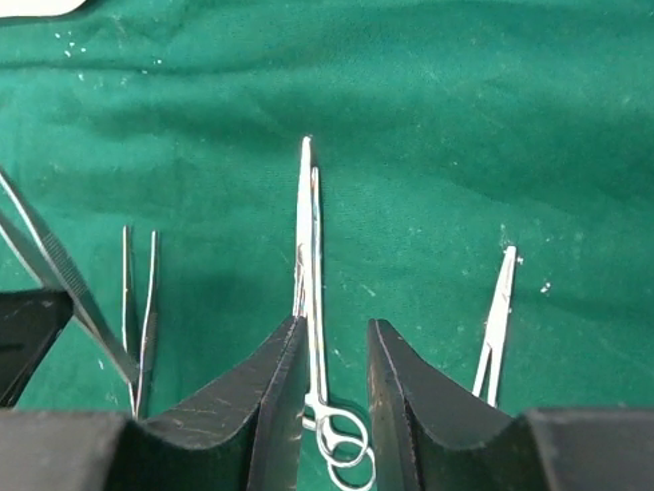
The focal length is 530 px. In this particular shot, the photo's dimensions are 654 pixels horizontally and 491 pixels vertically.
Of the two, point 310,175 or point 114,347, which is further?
point 114,347

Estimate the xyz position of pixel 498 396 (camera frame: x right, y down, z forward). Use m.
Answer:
(0.074, 0.065, 0.224)

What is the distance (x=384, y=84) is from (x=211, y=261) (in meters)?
0.125

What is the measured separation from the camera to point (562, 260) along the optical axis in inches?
8.05

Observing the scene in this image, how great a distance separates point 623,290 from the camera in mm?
197

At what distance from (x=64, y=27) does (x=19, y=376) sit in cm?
18.7

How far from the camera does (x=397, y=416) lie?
79mm

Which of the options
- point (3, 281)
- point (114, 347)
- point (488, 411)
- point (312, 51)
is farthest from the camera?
point (3, 281)

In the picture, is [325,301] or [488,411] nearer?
[488,411]

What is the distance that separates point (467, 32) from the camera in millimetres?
203

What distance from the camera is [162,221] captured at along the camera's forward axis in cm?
28.4

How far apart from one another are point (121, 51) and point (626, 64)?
0.772 ft

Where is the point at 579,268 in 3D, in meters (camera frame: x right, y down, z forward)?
(0.099, 0.009, 0.202)

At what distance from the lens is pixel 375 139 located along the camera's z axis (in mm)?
225

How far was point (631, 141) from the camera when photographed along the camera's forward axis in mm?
186

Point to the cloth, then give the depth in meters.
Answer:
[514,70], 0.198 meters

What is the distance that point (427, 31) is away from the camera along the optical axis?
209mm

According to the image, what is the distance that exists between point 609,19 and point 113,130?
0.760 feet
